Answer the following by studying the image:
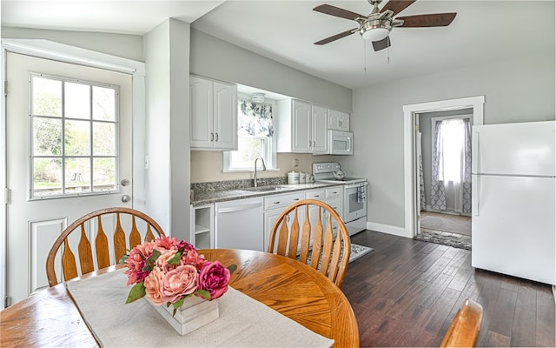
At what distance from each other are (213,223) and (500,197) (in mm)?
3011

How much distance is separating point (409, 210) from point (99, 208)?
13.7ft

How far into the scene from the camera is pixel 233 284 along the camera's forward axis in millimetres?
1153

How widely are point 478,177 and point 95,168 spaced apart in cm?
382

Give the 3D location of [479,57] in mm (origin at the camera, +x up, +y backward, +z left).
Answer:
(1457, -3525, -2526)

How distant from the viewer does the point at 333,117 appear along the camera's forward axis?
4.67 m

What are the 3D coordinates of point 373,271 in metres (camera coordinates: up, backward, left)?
(-1.08, -3.14, -1.07)

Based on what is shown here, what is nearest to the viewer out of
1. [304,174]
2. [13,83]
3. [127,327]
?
[127,327]

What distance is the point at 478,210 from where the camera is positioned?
3.14 meters

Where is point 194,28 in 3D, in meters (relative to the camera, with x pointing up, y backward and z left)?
(1.39, -2.68, 0.80)

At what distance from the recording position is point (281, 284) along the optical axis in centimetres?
116

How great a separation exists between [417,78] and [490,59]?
3.05 ft

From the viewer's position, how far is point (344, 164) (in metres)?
5.28

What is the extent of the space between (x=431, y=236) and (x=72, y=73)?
5.02 m

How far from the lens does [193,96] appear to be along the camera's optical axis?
271 cm

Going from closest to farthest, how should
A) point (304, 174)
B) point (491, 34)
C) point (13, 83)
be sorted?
1. point (13, 83)
2. point (491, 34)
3. point (304, 174)

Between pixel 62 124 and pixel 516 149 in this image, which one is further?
pixel 516 149

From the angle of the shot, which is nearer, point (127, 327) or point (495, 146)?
point (127, 327)

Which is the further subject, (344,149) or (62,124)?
(344,149)

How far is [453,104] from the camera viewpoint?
4.02 meters

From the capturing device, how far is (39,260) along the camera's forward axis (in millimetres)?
2088

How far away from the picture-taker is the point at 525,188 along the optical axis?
2.85 m

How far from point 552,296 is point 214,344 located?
3359 millimetres
